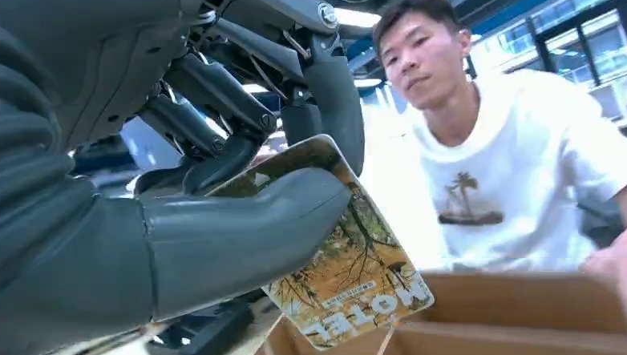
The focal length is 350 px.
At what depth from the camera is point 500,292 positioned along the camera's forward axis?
0.518 ft

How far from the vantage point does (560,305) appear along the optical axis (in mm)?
142

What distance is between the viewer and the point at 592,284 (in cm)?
13.3

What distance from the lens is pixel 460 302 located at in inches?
6.77

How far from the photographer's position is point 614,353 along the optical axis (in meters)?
0.12

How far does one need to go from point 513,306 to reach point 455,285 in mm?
26

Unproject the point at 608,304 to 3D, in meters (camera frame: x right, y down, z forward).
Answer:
(0.112, 0.049, 0.130)

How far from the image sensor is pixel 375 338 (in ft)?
0.60

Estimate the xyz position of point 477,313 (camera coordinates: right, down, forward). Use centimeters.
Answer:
(8.0, 6.6, 16.7)

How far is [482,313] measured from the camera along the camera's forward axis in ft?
0.54

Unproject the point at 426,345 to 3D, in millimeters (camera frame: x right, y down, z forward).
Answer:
(54, 81, 164)

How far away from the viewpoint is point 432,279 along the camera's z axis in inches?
7.16

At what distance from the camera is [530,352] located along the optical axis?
0.434 ft
